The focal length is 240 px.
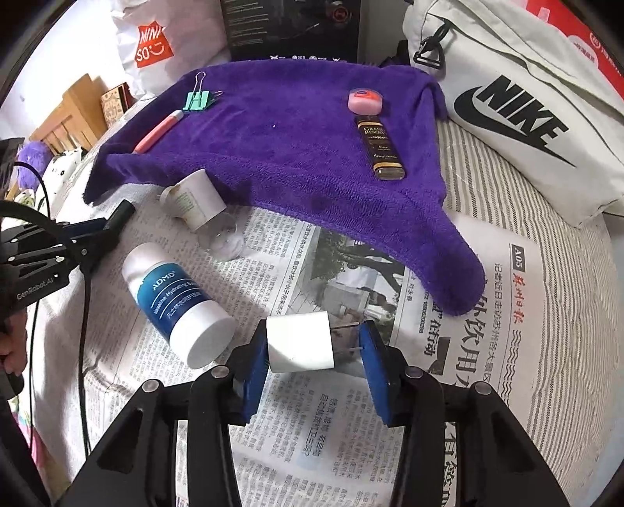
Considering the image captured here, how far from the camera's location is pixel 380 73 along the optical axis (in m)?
0.198

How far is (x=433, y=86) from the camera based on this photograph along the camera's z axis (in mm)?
173

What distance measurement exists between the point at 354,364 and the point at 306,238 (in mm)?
80

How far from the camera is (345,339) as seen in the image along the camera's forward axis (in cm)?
12.4

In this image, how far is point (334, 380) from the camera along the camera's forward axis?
11.4 centimetres

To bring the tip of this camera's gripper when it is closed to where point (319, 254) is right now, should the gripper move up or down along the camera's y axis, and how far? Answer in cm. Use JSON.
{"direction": "up", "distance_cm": 4.3}

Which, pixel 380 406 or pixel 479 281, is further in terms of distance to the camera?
pixel 479 281

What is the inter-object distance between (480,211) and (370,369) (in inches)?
6.01

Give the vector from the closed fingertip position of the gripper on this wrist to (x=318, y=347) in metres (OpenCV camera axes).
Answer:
(-0.001, -0.002, -0.032)

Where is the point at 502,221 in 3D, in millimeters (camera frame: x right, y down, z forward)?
(153, -36, 153)

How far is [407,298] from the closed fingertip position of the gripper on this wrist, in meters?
0.054

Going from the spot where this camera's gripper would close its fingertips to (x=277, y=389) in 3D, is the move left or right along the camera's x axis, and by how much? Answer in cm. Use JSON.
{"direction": "left", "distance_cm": 2.2}

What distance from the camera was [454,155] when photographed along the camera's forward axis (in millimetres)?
185

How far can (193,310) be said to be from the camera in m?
0.098

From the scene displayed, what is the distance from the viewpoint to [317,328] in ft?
0.330

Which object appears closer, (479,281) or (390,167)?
(479,281)

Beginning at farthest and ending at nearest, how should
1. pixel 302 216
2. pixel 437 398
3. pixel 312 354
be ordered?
pixel 302 216
pixel 312 354
pixel 437 398

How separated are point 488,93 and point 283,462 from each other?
0.326 m

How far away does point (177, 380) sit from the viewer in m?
0.112

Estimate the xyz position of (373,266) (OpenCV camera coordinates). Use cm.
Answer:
(3.3, 0.0, 14.0)

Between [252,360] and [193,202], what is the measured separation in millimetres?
99

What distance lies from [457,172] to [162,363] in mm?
270

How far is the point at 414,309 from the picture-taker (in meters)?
0.129

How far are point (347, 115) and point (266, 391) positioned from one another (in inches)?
9.29

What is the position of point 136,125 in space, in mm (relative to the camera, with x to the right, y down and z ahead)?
(-220, -171, 192)

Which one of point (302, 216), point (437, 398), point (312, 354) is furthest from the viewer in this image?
point (302, 216)

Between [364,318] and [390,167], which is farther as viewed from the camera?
[390,167]
